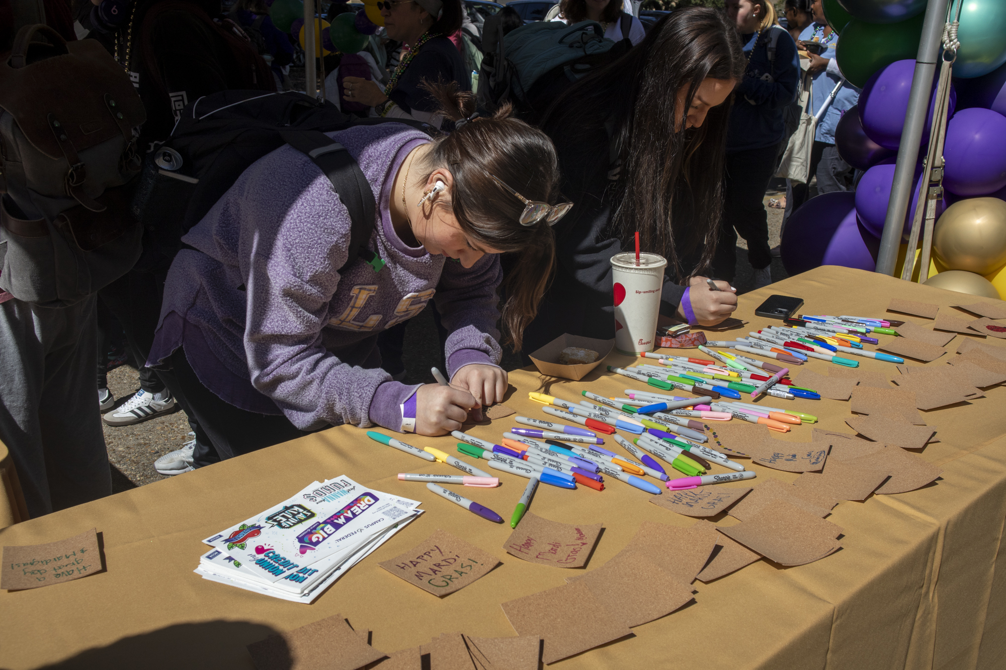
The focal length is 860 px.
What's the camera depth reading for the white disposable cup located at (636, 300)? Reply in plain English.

Somewhere near 149 cm.

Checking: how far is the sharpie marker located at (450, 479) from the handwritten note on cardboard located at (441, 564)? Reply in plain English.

Straight line: 16 cm.

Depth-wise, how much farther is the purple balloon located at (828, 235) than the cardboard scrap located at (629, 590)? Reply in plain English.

Approximately 157 cm.

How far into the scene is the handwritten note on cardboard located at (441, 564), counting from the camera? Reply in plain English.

It's roughly 98 cm from the lens.

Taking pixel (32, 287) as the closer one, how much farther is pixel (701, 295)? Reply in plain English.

I'd say 26 cm.

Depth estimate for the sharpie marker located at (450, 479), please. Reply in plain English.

That's 113 cm.

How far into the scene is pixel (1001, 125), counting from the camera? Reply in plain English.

Somewhere near 212 cm.

